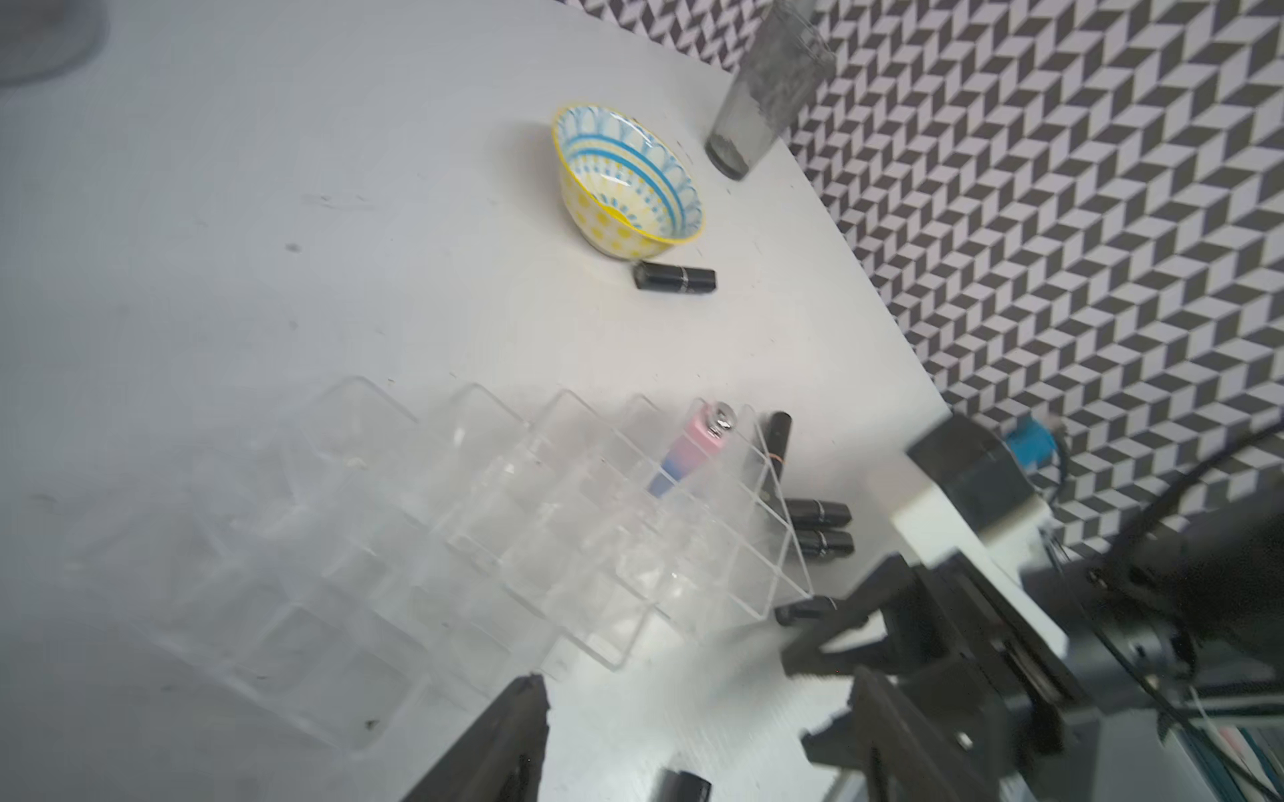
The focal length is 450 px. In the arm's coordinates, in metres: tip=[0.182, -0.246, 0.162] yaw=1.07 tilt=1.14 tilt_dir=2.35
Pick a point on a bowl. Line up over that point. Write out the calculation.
Bowl: at (630, 196)
Where the gripper would land: (503, 719)
Gap right in the image ≈ 0.022 m
Gap up in the image ≈ 0.359 m
Image right, in the arm's axes = (cos(yaw), sin(yaw)) = (cos(1.07), sin(1.07)) = (0.480, 0.877)
Image up, in the arm's axes = (-sin(yaw), cos(yaw)) = (-0.877, 0.480)
Move = gap right × image right + gap up × image up = 0.022 × (0.480, 0.877) + 0.359 × (-0.877, 0.480) = (-0.304, 0.192) m
Goal = tip + move = (0.182, -0.246) + (-0.304, 0.192) = (-0.122, -0.054) m
Length of the move = √((-0.304)² + 0.192²) = 0.360 m
Lined up before the move (within 0.02 m)? 0.360 ≥ 0.02, so no
